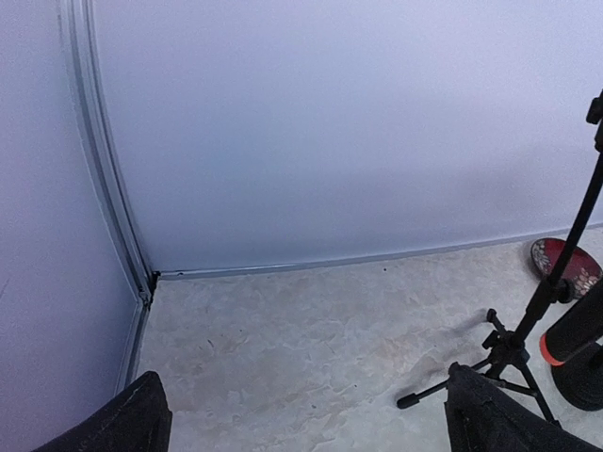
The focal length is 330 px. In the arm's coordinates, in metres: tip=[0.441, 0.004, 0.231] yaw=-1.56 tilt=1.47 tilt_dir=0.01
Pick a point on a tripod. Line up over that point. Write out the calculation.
Tripod: at (510, 350)
Going straight down, the gripper lands: below the picture
Error right in the picture ≈ 0.195 m
Error up in the picture ≈ 0.105 m
Picture right, in the arm's axes = (cos(yaw), sin(yaw)) = (cos(-1.56), sin(-1.56)) = (0.011, -1.000)
Picture up, in the arm's axes = (-sin(yaw), cos(yaw)) = (1.000, 0.011)
Move = error right × picture right + error up × picture up = 0.195 × (0.011, -1.000) + 0.105 × (1.000, 0.011) = (0.107, -0.194) m
Target = tip + move = (0.441, 0.004) + (0.107, -0.194) = (0.548, -0.190) m
Length of the move = √(0.107² + (-0.194)²) = 0.222 m
Lined up already (within 0.02 m)? 0.222 ≥ 0.02, so no
